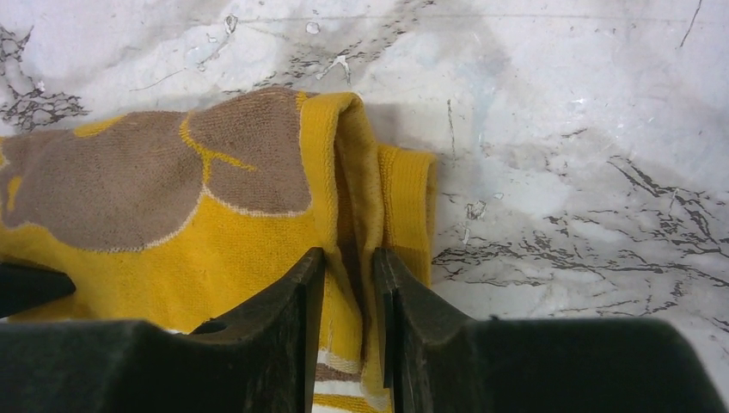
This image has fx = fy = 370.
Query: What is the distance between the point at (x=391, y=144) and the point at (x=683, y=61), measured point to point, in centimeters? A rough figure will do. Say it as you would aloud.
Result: Ten centimetres
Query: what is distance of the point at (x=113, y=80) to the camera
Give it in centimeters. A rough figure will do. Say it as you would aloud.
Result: Nineteen centimetres
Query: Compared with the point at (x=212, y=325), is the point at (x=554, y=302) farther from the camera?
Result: Yep
